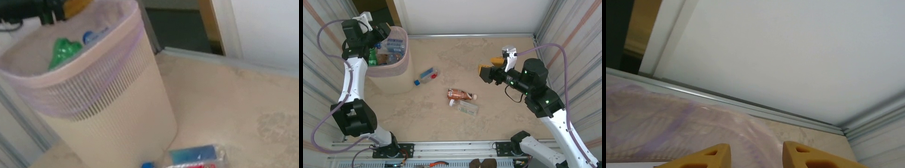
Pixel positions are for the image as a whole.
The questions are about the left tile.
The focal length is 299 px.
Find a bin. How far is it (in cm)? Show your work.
Location: (114, 117)
Edges: (54, 131), (150, 46)
Apparent size = √((150 − 54)² + (131 − 46)²) = 128 px
Real size ≈ 23.6 cm
Distance from the camera = focal length × real size / apparent size = 299 × 23.6 / 128 = 55.1 cm
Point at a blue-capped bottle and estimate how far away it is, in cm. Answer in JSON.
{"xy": [186, 165], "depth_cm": 54.4}
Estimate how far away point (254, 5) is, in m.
0.763
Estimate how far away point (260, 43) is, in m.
0.829
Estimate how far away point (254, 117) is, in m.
0.637
